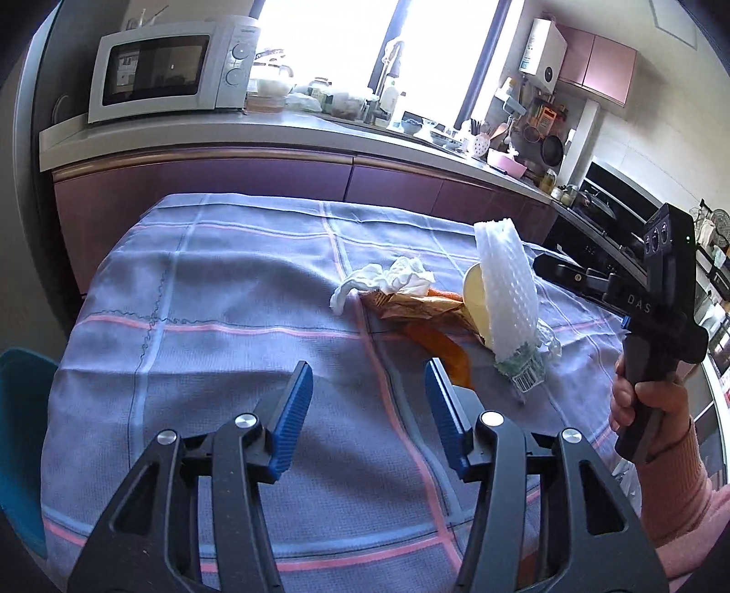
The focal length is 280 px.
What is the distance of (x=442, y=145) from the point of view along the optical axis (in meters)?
1.244

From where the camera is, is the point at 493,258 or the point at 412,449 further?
the point at 493,258

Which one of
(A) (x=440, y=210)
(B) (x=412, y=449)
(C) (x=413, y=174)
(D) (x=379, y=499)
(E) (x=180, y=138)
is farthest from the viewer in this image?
(A) (x=440, y=210)

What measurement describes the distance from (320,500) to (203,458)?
8.6 cm

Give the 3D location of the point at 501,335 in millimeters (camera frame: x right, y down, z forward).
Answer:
(105, 32, 202)

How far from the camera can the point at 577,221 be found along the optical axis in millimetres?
1270

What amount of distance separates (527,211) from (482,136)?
1.807 ft

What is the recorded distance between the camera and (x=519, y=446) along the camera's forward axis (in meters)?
0.062

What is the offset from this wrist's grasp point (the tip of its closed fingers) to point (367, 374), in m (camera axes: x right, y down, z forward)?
(0.000, 0.021, 0.064)

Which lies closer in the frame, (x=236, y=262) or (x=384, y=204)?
(x=236, y=262)

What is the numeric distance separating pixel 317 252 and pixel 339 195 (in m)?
0.437

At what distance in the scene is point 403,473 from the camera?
5.38 inches

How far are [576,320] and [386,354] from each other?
36.5cm

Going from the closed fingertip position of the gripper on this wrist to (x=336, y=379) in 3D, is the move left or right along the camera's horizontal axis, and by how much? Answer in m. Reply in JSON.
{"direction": "left", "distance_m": 0.021}

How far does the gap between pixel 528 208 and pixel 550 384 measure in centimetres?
137.1

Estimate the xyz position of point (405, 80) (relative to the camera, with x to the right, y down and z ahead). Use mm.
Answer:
(200, -1149, 1179)

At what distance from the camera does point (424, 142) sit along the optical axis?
3.906 feet

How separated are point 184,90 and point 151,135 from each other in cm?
22.2

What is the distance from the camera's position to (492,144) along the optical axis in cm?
145.5

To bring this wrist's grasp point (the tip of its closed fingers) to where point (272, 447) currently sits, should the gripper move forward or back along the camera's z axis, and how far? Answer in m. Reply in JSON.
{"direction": "back", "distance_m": 0.061}

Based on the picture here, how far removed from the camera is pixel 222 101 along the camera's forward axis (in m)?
0.520

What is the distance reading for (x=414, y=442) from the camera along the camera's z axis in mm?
160

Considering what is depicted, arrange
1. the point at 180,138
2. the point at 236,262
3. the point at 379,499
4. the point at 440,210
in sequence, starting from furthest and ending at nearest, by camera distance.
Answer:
the point at 440,210 → the point at 180,138 → the point at 236,262 → the point at 379,499

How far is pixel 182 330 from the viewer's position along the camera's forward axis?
17.0 cm

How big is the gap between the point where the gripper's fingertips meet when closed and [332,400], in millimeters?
52

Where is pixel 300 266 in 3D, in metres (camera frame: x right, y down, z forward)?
(-0.061, -0.025, 0.247)

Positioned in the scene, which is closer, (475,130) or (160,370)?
(160,370)
